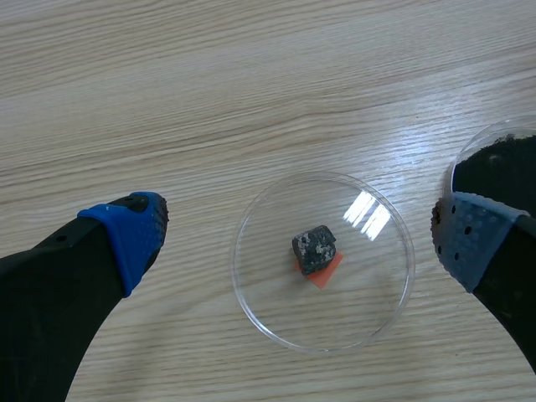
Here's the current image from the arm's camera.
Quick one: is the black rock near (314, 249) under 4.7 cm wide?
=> yes
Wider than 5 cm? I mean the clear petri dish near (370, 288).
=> yes
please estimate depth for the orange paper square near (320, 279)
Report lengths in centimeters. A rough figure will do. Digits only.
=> 17
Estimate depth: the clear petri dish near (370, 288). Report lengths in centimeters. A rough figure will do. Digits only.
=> 17
